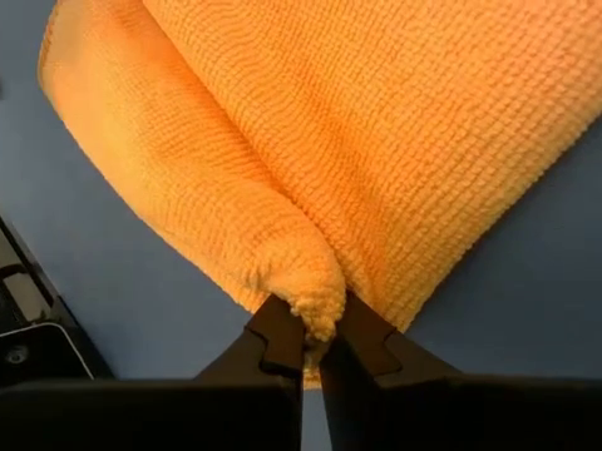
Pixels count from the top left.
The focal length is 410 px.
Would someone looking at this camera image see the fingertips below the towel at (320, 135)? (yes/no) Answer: yes
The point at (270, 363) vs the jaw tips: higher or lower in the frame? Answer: lower
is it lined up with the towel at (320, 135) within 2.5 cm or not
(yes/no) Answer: no
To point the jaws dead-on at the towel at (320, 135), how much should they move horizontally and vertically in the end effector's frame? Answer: 0.4 cm to the right, 4.1 cm up
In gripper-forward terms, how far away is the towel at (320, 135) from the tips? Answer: 1.2 cm
